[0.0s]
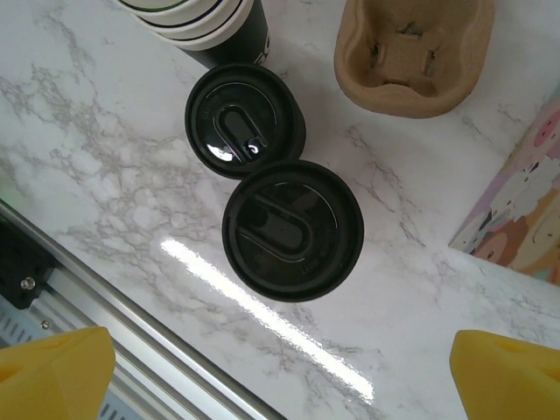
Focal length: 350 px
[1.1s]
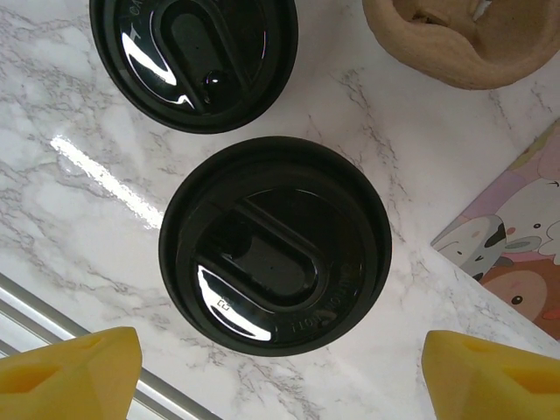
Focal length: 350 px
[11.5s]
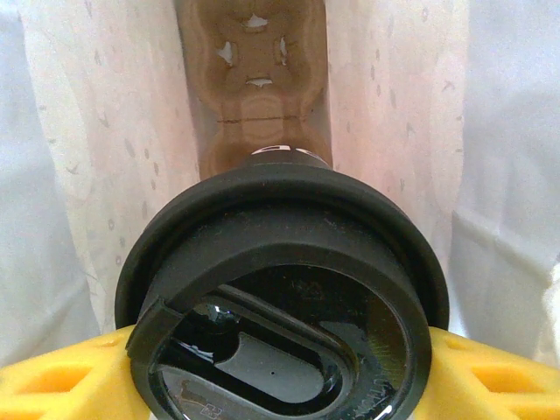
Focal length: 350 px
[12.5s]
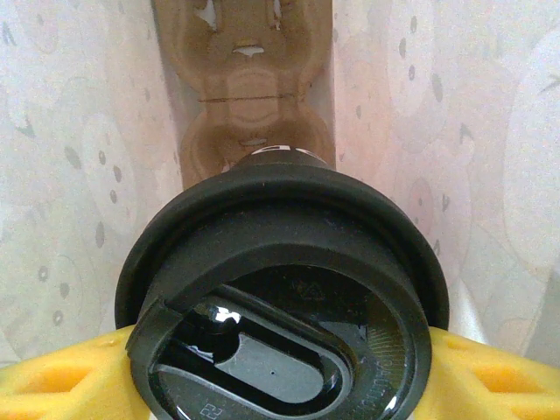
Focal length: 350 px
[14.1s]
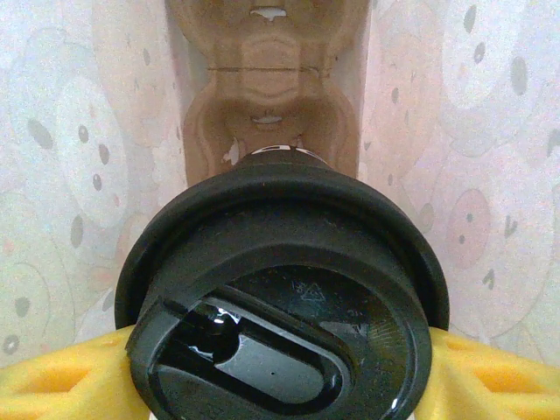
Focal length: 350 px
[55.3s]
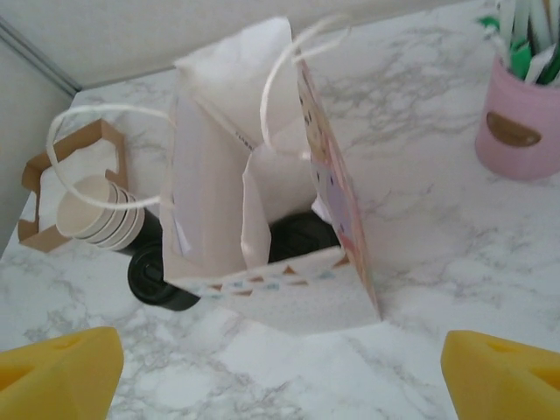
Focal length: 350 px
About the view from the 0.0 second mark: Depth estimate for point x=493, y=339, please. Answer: about 8.2 centimeters
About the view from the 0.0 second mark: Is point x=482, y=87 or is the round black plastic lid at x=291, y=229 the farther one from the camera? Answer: point x=482, y=87
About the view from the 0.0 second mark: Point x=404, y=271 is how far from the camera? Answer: about 30.4 centimeters
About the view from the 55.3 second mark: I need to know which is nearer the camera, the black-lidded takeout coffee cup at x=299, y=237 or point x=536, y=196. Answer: the black-lidded takeout coffee cup at x=299, y=237
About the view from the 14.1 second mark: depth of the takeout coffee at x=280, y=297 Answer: about 7.3 centimeters
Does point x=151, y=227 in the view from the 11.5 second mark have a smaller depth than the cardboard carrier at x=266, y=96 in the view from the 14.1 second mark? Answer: yes
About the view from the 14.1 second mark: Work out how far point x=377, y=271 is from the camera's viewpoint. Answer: about 6.9 centimeters
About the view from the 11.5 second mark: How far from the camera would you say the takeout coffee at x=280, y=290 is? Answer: about 7.3 centimeters
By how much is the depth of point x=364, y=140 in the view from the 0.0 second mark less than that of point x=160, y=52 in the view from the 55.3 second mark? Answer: 47.4 centimeters
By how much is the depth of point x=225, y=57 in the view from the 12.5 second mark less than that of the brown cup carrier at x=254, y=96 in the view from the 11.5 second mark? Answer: 4.6 centimeters
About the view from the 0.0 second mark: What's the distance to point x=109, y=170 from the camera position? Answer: about 36.5 centimeters
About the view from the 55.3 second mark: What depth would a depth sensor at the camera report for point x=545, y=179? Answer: about 40.9 centimeters
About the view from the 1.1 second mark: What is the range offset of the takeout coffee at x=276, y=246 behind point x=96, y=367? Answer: about 4.3 centimeters
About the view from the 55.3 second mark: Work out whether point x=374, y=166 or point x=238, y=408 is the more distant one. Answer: point x=374, y=166
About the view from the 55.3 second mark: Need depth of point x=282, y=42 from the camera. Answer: about 29.3 centimeters
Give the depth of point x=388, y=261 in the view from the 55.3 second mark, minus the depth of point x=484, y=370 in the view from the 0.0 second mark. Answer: 35.5 centimeters
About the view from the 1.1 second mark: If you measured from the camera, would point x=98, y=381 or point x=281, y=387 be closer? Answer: point x=98, y=381
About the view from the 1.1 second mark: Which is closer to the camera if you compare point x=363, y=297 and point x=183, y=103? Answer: point x=363, y=297
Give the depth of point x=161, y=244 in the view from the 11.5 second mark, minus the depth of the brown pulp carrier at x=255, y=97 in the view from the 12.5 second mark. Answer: -16.2 centimeters
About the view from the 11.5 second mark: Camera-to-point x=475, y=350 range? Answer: about 7.6 centimeters
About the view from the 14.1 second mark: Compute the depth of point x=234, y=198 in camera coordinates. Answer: about 7.8 centimeters
